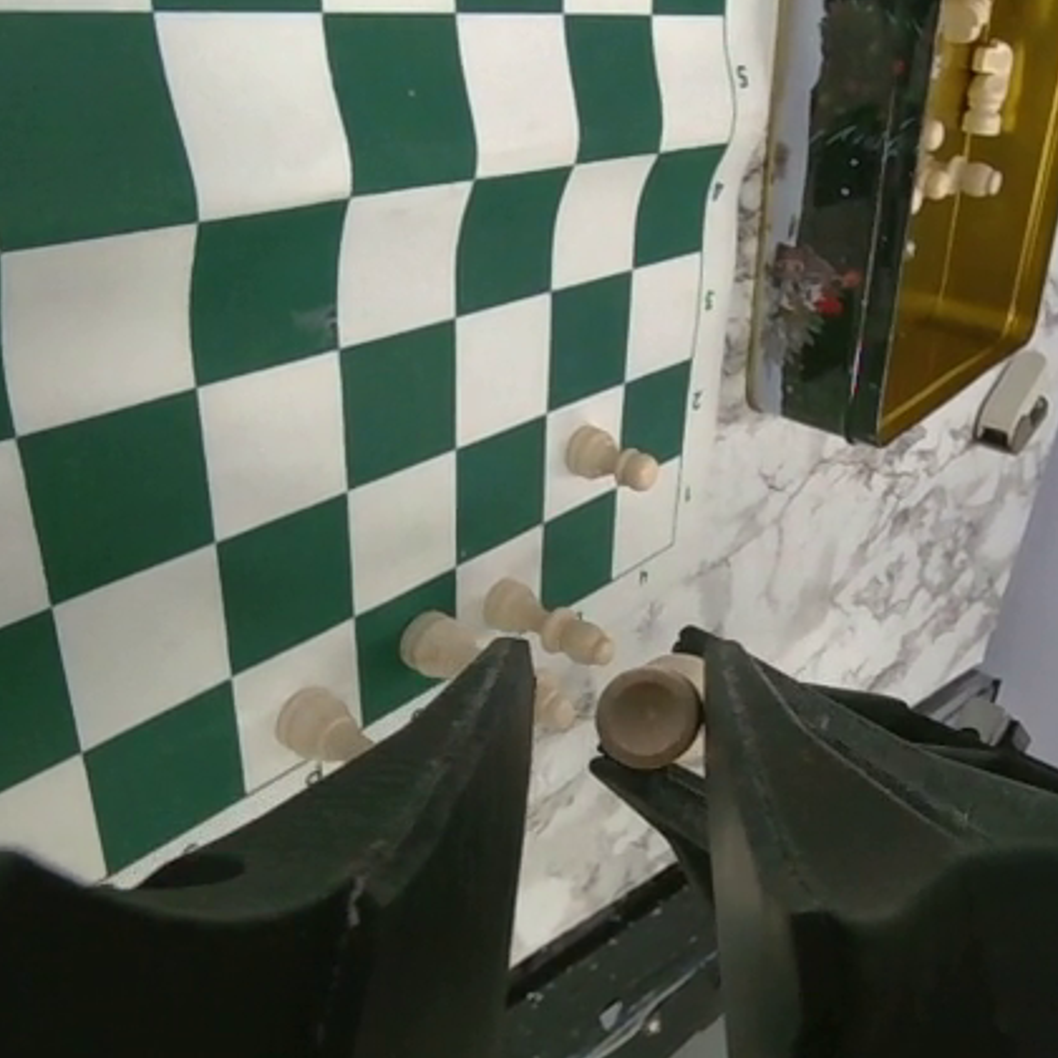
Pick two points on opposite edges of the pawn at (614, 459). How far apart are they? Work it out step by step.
Real size ≈ 3.0 cm
Edge pixels: (567, 444), (655, 473)
Apparent size = √((655 − 567)² + (473 − 444)²) = 93 px
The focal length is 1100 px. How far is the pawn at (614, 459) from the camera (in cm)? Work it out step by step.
Distance = focal length × real size ÷ apparent size = 1100 × 3.0 ÷ 93 = 35.5 cm
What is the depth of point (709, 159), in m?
0.345
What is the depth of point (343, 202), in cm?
23.7
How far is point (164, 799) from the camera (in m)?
0.257
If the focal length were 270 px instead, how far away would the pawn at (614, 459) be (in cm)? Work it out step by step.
Distance = focal length × real size ÷ apparent size = 270 × 3.0 ÷ 93 = 8.7 cm
